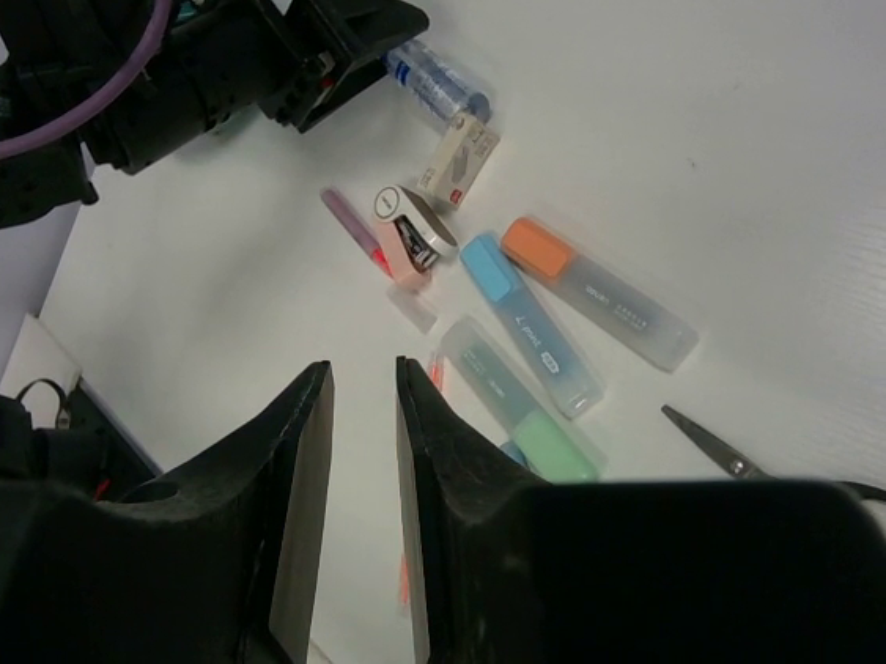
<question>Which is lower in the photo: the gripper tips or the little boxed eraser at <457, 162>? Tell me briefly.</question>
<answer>In the photo, the gripper tips appear lower than the little boxed eraser at <457, 162>.</answer>
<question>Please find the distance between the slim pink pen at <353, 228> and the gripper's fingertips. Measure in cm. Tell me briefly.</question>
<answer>My estimate: 30.0 cm.</answer>
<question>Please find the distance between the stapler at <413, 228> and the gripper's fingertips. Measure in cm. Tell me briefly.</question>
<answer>My estimate: 25.1 cm.</answer>
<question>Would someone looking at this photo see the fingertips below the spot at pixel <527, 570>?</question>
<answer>No.</answer>
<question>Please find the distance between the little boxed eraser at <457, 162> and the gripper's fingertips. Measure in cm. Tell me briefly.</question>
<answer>My estimate: 25.0 cm.</answer>
